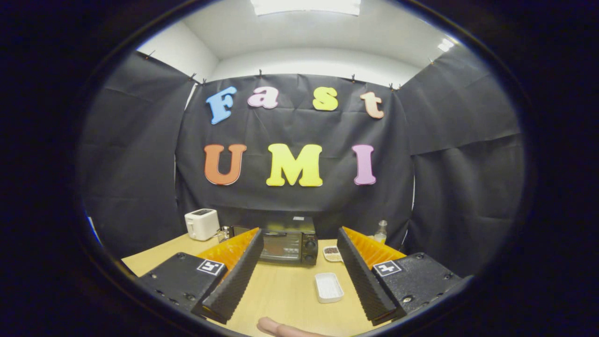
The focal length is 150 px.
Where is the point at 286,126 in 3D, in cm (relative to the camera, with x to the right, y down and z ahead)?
(-11.8, -38.1, 100.7)

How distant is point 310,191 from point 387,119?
870 millimetres

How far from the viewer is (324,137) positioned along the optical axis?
39.82 inches

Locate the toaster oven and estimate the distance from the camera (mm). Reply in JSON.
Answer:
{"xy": [288, 244], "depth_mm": 522}

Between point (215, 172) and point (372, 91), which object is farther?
point (372, 91)

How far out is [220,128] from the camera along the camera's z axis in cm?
97.4

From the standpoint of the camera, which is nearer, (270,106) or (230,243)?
(230,243)

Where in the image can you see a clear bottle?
(381, 231)

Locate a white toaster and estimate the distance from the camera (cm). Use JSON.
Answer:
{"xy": [202, 224], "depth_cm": 63.6}

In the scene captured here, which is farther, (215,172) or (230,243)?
(215,172)

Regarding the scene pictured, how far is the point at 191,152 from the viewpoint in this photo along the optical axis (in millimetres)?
909

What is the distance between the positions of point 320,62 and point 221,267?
174.4 cm

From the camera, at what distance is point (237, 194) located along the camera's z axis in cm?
91.8

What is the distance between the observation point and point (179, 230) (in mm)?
805

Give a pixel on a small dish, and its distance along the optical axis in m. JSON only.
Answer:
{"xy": [332, 253], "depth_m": 0.622}

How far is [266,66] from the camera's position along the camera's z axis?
1.125 metres

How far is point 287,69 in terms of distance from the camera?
1114 millimetres

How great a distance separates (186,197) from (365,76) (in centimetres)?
197.9

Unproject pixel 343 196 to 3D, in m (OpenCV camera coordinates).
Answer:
(0.251, 0.159, 0.933)

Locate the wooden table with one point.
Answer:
[281,295]

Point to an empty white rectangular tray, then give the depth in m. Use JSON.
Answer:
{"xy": [329, 287], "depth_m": 0.351}

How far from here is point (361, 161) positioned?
0.963 m

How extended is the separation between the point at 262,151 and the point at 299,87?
0.675m
